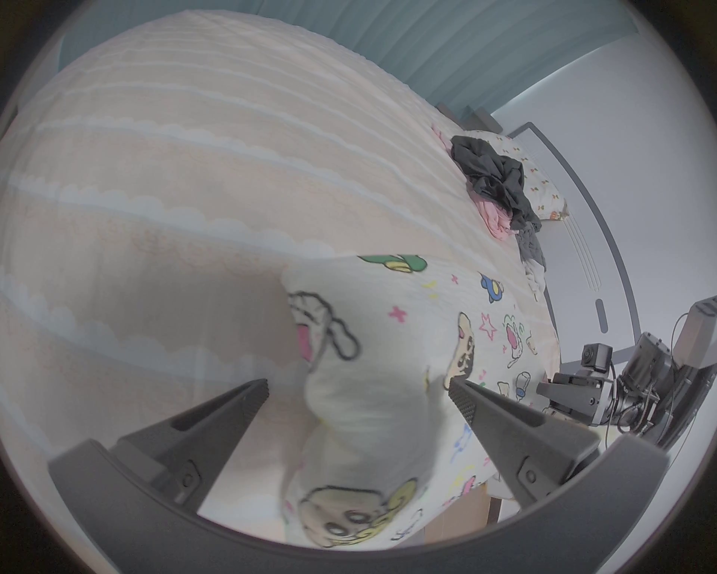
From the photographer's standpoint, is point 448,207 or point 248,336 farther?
point 448,207

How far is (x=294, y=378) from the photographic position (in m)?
0.097

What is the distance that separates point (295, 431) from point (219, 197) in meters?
0.145

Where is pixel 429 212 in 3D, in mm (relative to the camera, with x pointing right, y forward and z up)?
(94, 237, 99)

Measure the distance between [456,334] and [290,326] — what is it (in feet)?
0.313

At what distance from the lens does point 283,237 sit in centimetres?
11.8

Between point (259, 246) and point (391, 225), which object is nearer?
point (259, 246)

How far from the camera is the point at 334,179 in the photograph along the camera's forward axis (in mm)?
159

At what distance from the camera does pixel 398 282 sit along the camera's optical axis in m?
0.093

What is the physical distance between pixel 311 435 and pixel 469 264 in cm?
27.7

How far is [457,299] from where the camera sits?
0.115 m

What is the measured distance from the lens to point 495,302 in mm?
153

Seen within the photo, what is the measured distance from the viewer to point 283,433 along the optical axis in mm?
83

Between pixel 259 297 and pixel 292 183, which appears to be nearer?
pixel 259 297

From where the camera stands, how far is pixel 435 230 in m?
0.229

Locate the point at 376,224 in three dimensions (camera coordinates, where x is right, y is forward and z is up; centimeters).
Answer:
(1.7, 17.0, 5.6)

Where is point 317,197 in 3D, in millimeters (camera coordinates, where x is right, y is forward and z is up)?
(-32, 143, 70)

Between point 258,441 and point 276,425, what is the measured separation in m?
0.012

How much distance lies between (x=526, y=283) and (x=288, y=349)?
0.707 m

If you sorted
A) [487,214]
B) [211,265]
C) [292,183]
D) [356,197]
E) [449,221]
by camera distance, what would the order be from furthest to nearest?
[487,214]
[449,221]
[356,197]
[292,183]
[211,265]

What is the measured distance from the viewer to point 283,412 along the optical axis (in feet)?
0.286

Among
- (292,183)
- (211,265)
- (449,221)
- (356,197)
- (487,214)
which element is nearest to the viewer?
(211,265)

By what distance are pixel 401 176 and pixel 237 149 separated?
0.193m
